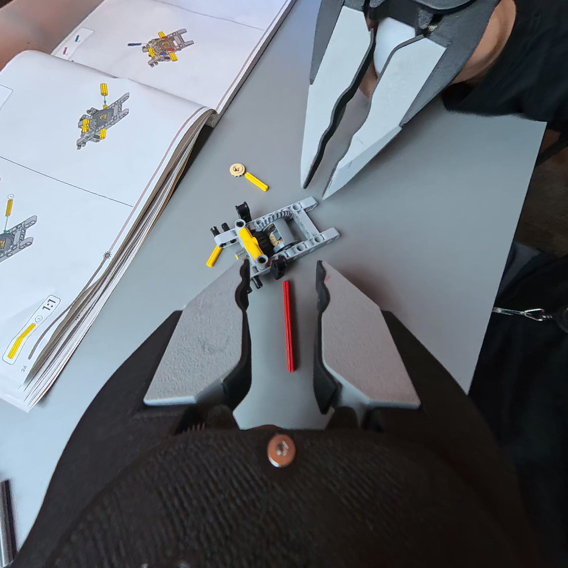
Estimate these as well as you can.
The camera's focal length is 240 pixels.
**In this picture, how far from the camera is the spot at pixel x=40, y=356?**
0.152 m

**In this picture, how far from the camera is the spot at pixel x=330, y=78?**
0.154 m

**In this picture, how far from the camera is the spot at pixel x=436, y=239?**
0.192 m

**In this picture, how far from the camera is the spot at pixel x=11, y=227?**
0.185 m

